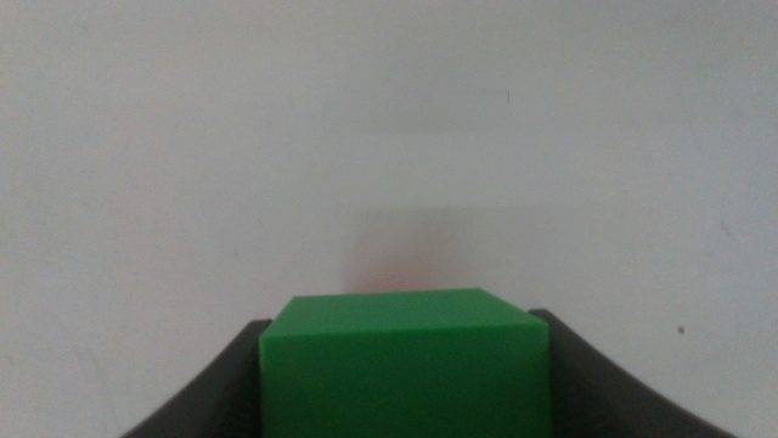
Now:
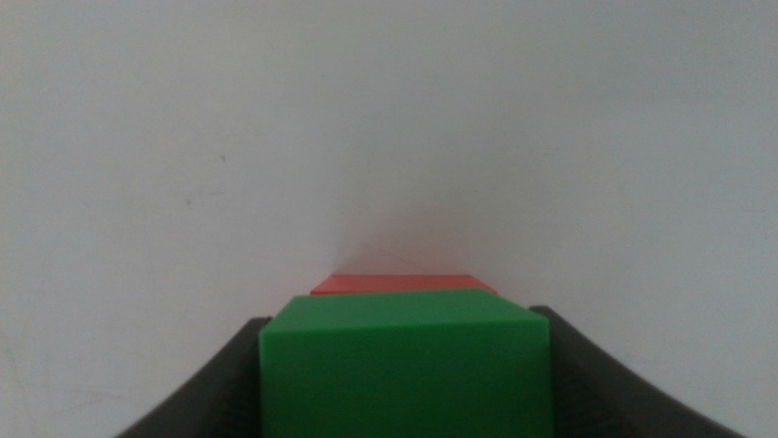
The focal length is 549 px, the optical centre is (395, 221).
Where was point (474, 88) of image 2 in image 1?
[438, 179]
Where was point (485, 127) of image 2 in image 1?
[447, 205]
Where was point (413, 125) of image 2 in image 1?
[398, 206]
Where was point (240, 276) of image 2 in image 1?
hidden
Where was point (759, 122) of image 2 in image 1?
[627, 197]
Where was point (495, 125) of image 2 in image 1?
[454, 204]
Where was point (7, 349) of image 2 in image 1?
[107, 379]
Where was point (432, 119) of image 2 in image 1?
[411, 201]
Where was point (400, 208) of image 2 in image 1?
[392, 263]
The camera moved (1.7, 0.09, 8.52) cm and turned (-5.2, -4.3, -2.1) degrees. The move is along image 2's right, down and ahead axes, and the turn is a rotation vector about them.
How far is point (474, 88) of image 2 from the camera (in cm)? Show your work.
Same point in image 1: (438, 179)
Lens distortion: small
With the camera's turn undone = (438, 179) rotated by (5.2, 4.3, 2.1) degrees = (483, 130)
Shift in y = 130 - 88 = 42 px
Pixels from centre = 130 - 221 = -91 px
Depth = (focal length · move down - pixels from centre · move ahead) / shift = (549 · 0.09 - (-91) · 8.52) / 42 = (49.41 - (-775.32)) / 42 = 824.73 / 42 = 19.6 cm
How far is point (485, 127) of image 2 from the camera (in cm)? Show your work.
Same point in image 1: (447, 205)
Lens distortion: small
With the camera's turn undone = (447, 205) rotated by (5.2, 4.3, 2.1) degrees = (491, 157)
Shift in y = 157 - 127 = 30 px
Pixels from centre = 157 - 221 = -64 px
Depth = (focal length · move down - pixels from centre · move ahead) / shift = (549 · 0.09 - (-64) · 8.52) / 30 = (49.41 - (-545.28)) / 30 = 594.69 / 30 = 19.8 cm
